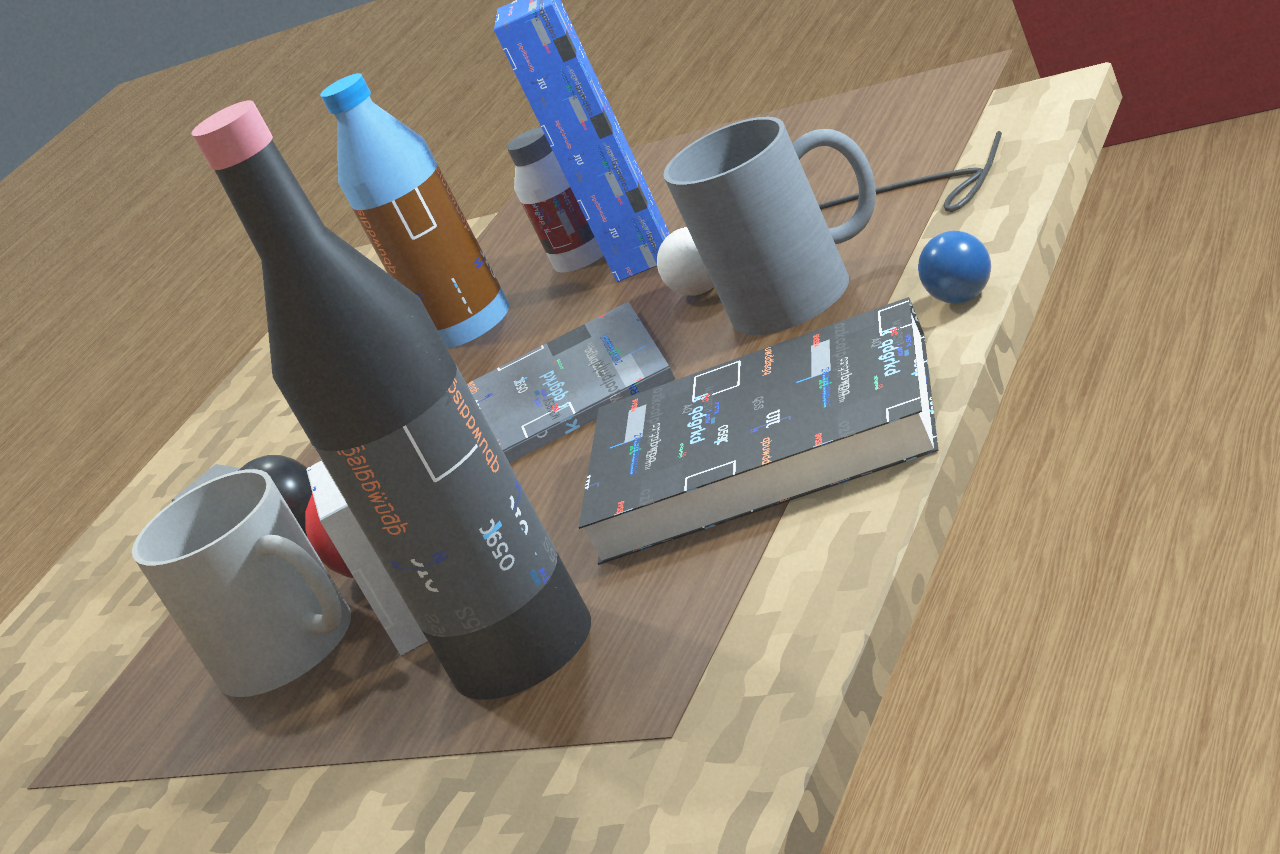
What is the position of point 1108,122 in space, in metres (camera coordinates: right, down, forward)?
(0.299, -0.195, 1.295)

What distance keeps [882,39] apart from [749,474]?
3.40 m

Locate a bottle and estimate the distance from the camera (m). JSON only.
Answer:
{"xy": [400, 433], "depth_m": 0.907}

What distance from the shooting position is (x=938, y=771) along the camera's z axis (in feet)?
7.26

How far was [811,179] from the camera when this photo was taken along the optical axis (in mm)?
1357

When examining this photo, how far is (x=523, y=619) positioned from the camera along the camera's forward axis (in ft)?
3.14

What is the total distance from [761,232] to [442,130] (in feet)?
13.16

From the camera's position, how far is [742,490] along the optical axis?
1.02 meters

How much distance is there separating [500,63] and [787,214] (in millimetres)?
4321

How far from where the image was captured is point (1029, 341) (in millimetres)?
2926

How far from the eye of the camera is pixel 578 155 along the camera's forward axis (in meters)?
1.31

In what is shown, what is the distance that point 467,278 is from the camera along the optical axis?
1.36 m

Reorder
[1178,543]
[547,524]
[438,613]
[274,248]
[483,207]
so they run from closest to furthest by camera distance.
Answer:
1. [274,248]
2. [438,613]
3. [547,524]
4. [1178,543]
5. [483,207]

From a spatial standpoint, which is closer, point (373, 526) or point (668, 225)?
point (373, 526)

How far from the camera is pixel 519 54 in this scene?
127.4cm

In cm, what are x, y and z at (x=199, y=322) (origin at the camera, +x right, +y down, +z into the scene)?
(-100.0, -23.7, 460.1)

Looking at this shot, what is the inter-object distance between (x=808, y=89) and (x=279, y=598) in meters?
3.29

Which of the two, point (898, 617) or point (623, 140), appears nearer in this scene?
point (898, 617)
